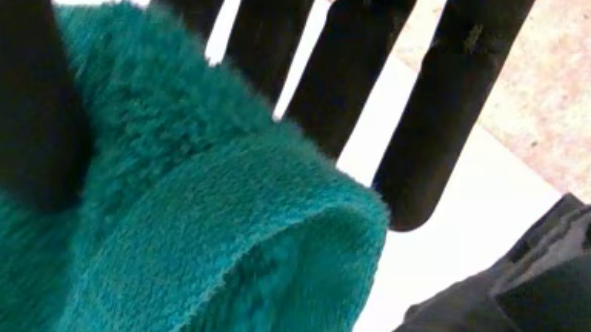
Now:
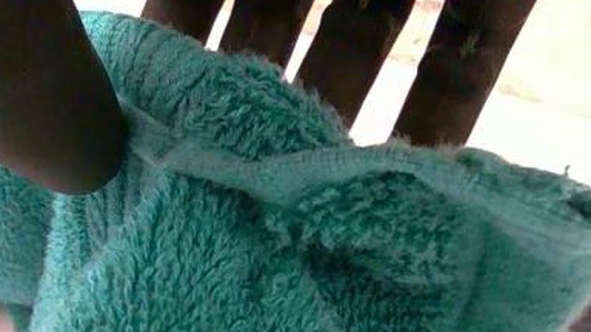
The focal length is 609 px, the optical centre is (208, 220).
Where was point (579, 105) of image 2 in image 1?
[507, 134]
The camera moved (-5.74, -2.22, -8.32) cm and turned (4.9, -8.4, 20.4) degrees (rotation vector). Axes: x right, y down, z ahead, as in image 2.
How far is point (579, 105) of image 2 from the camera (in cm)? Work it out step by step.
In image 1: (507, 134)
Lens distortion: small
Without the rotation = (507, 134) rotated by (-4.9, 8.4, -20.4) degrees = (575, 59)
Disparity in y = 59 − 105 = -46 px
Pixels from centre = 59 − 220 = -161 px
Depth = (focal length × move down − pixels from centre × move ahead) / disparity = (609 × (-2.22) − (-161) × (-8.32)) / (-46) = (-1351.98 − 1339.52) / (-46) = -2691.5 / (-46) = 58.5 cm
